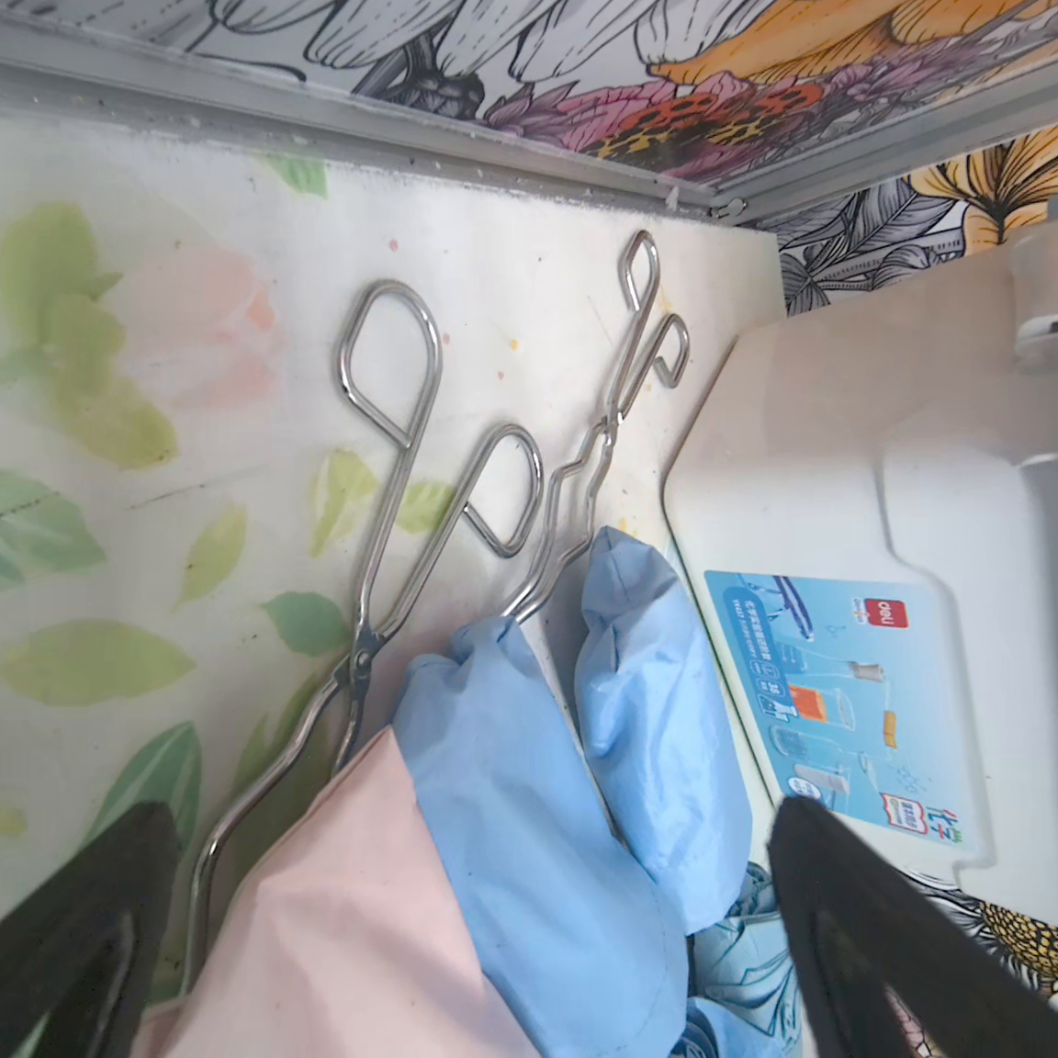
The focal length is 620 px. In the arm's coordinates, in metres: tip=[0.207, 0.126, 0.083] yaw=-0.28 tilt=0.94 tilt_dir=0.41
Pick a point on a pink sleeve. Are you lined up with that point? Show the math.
Pink sleeve: pixel (322, 908)
Going straight down, the gripper lands at: (238, 726)
Error right in the picture: about 0.001 m
Error up in the picture: about -0.026 m
Picture right, in the arm's axes = (cos(yaw), sin(yaw)) = (cos(-0.28), sin(-0.28)) = (0.961, -0.276)
Picture up, in the arm's axes = (-sin(yaw), cos(yaw)) = (0.276, 0.961)
Move = error right * picture right + error up * picture up = 0.001 * (0.961, -0.276) + (-0.026) * (0.276, 0.961) = (-0.006, -0.025) m
New position = tip + move = (0.207, 0.126) + (-0.006, -0.025) = (0.201, 0.101) m
Length of the move = sqrt((-0.006)^2 + (-0.025)^2) = 0.026 m
Lined up (within 0.02 m)? 0.026 >= 0.02, so no
